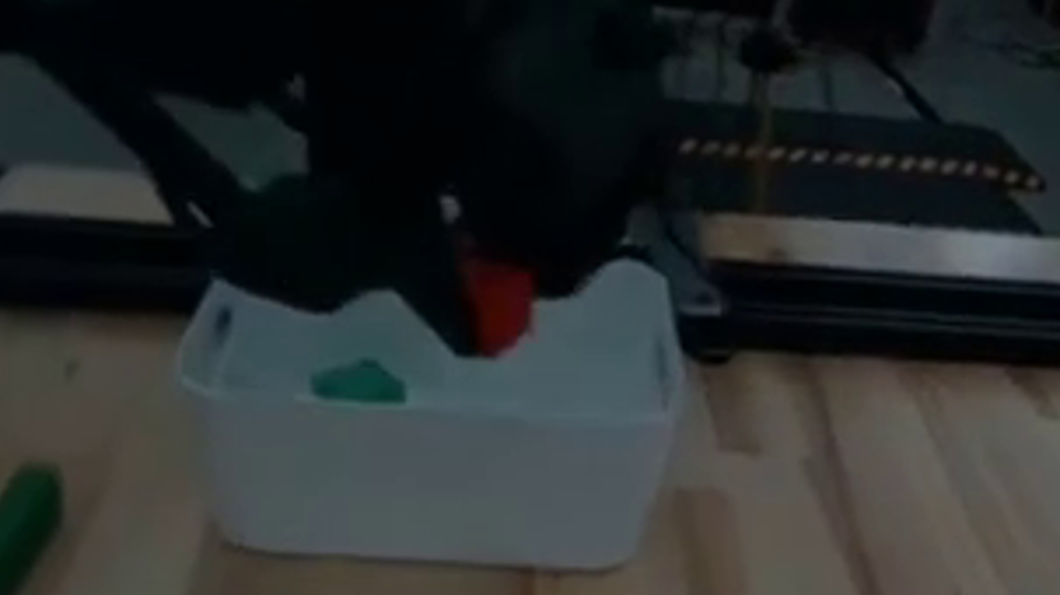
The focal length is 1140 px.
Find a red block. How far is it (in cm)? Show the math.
Position in the image: (498, 306)
Endpoints: (498, 260), (498, 351)
Span in the image = 351 - 260 = 91 px
Actual span ≈ 3.7 cm
Distance = focal length * actual span / span in the image = 1140 * 3.7 / 91 = 46.4 cm
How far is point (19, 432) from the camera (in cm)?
51.4
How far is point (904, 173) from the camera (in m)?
3.022
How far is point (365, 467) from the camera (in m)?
0.436
